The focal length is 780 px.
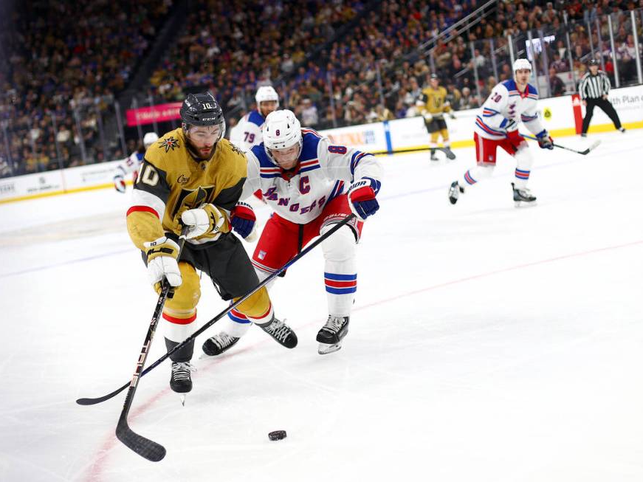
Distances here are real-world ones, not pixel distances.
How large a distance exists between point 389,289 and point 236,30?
18120mm

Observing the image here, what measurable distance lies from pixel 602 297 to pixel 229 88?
17150 millimetres

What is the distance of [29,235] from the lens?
35.0 feet

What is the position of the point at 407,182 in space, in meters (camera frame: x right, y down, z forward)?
(1.14, -0.78, 10.39)

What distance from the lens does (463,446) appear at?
7.70 ft

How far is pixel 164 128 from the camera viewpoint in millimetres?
18803

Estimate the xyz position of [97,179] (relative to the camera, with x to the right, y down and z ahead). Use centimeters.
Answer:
(-532, -145, 1864)

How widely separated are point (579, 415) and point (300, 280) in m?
3.05

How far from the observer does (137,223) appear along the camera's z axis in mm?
2950

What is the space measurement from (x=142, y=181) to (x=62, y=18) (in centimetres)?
2226

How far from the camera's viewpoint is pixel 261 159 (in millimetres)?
3556

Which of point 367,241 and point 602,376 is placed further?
point 367,241

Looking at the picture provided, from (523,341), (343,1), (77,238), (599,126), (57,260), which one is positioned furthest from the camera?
(343,1)

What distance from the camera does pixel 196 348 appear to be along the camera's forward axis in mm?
3957

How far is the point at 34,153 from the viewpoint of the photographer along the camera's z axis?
19.2m

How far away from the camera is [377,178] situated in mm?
3443

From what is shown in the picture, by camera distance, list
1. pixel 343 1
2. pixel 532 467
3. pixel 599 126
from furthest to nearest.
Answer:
1. pixel 343 1
2. pixel 599 126
3. pixel 532 467

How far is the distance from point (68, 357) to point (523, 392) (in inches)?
96.7

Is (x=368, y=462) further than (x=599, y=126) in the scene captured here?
No

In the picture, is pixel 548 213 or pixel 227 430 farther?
pixel 548 213

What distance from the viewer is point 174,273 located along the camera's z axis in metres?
2.89

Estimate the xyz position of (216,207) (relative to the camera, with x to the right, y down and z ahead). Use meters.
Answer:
(-0.44, -0.14, 3.28)

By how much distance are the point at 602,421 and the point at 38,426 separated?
2.12 m
